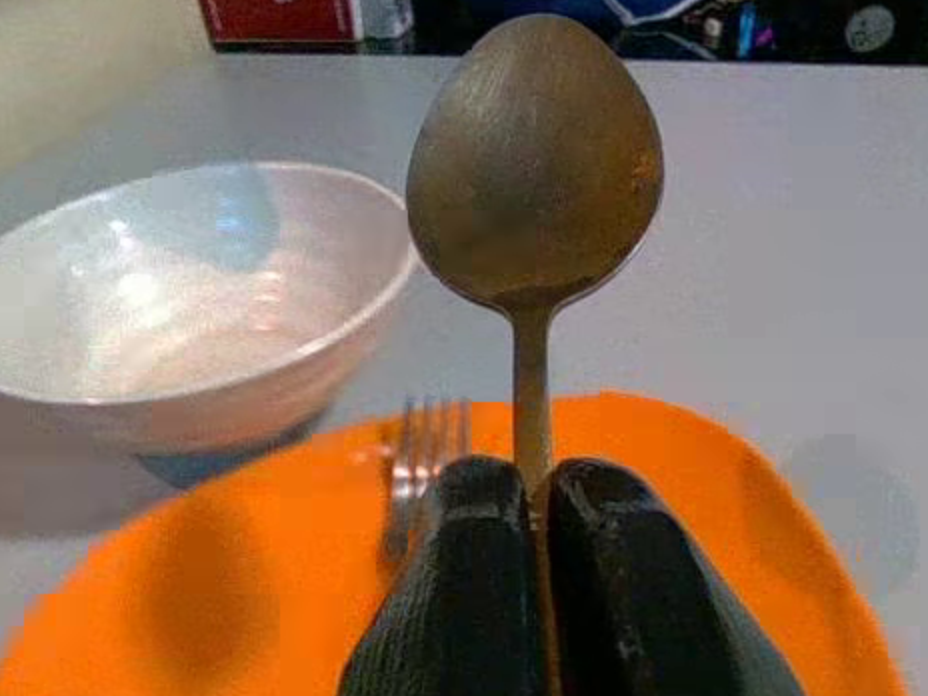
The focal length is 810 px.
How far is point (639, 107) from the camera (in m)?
0.131
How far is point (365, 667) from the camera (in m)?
0.068
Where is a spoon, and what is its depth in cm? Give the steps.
Pixel: (531, 177)
Opposite edges: (409, 201), (603, 280)
Span in pixels = √((603 − 409)² + (280 − 201)²) = 209 px
True span ≈ 3.6 cm
Distance = focal length × true span / span in pixels = 810 × 3.6 / 209 = 14.0 cm
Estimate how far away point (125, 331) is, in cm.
30.8
